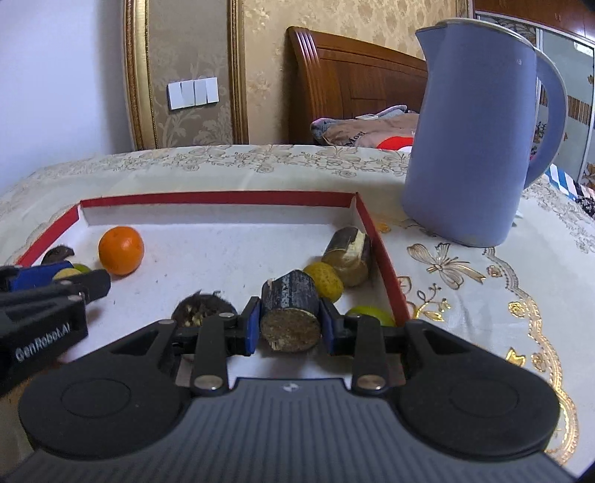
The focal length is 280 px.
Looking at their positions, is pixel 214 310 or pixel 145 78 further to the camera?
pixel 145 78

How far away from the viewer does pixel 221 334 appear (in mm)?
82

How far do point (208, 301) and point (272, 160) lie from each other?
32.1cm

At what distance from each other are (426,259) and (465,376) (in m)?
0.190

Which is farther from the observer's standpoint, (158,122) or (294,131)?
(294,131)

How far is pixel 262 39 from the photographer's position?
85.3 centimetres

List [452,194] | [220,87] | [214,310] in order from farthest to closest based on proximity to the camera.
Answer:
[220,87] → [452,194] → [214,310]

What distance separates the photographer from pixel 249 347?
95 mm

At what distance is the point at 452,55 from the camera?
186 millimetres

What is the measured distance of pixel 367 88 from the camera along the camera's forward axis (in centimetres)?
116.8

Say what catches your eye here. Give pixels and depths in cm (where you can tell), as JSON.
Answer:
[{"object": "dark tufted bulb", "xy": [203, 307], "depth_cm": 14.8}, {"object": "yellow fruit", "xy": [324, 284]}, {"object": "lavender kettle", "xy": [472, 141], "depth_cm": 20.7}]

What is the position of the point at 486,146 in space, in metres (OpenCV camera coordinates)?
(0.183, -0.084, 0.201)

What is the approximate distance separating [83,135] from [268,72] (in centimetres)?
71.4

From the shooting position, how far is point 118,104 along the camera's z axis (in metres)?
0.699

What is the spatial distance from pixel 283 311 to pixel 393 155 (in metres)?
0.440

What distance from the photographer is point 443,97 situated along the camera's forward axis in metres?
0.215

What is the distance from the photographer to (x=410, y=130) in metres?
1.048

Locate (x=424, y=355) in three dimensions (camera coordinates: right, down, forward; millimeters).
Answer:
(37, 33, 65)
